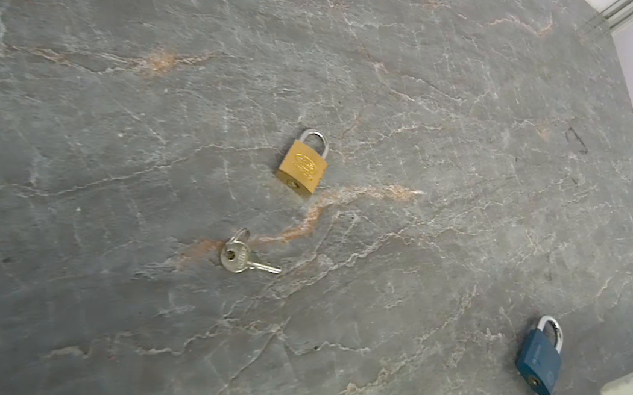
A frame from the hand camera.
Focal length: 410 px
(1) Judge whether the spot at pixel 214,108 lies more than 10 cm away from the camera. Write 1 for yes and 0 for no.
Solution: 1
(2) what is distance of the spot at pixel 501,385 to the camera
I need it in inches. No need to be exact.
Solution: 11 in.
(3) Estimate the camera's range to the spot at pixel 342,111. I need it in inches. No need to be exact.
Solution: 12 in.
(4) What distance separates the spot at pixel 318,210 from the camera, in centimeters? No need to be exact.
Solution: 26 cm.
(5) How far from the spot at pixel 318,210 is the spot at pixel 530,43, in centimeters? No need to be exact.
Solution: 39 cm.
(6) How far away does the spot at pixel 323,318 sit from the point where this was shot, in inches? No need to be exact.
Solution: 9 in.
